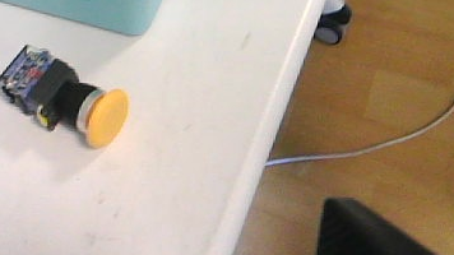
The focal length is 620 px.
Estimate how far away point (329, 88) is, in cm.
134.3
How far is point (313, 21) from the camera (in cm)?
43.1
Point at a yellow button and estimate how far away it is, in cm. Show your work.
Pixel: (109, 111)
Edge pixels: (94, 147), (118, 90)
Size in the image = √((118 - 94)² + (147 - 90)²) = 62 px
Actual size ≈ 3.8 cm
Depth = focal length · actual size / size in the image = 620 · 3.8 / 62 = 38.0 cm
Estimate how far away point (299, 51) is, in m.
0.417
